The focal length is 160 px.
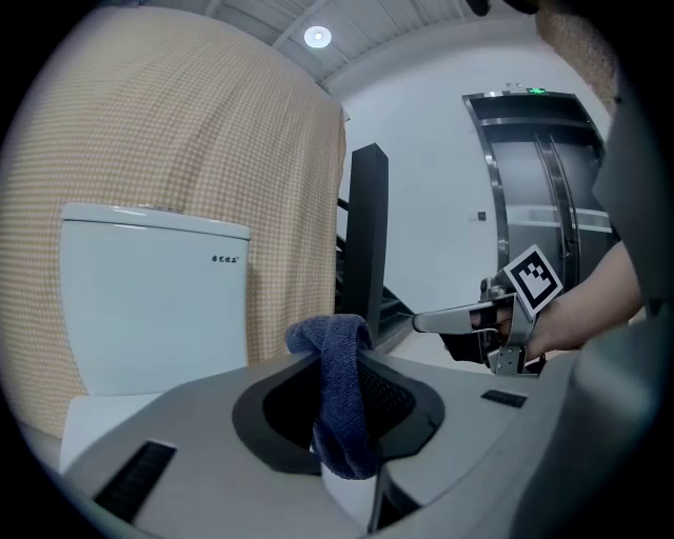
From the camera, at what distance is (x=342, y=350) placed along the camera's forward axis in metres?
0.099

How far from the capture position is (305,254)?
0.658 meters

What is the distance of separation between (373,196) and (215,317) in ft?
2.132

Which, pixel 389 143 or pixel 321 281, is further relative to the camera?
pixel 389 143

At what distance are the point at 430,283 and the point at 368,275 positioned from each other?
43.66 inches

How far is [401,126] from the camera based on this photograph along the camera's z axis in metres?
1.412

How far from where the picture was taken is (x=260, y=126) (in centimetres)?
44.2

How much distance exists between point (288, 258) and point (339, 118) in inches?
34.45

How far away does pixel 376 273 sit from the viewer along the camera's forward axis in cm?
63.8

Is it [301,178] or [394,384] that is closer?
[394,384]

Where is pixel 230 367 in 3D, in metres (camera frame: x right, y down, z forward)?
(-0.196, 0.185, 0.225)

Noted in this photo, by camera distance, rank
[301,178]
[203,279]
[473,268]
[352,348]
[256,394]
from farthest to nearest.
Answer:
[473,268]
[301,178]
[203,279]
[352,348]
[256,394]

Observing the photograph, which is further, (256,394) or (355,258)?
(355,258)

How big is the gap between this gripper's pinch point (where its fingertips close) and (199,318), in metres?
0.250

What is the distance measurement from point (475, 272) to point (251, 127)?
184.2 cm

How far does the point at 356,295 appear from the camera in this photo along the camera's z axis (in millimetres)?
660

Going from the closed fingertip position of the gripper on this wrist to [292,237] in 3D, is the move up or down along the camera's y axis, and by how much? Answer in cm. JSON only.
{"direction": "up", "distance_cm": 16.5}

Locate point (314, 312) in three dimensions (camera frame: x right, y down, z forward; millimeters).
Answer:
(-108, 209, 694)

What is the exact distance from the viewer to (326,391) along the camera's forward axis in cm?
9.4

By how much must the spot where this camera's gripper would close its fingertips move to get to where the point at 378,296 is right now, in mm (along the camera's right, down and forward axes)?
(165, 78, 554)

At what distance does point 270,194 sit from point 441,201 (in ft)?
4.965

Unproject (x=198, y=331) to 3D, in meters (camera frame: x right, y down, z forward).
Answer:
(-0.225, 0.105, 0.196)

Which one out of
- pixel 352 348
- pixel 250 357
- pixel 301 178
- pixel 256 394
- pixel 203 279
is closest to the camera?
pixel 256 394

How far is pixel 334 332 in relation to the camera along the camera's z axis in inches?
4.15

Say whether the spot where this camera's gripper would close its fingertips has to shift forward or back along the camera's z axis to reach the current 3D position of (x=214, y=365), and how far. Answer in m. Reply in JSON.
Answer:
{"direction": "forward", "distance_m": 0.094}

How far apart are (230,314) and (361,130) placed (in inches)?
93.16

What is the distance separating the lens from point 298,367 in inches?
3.31
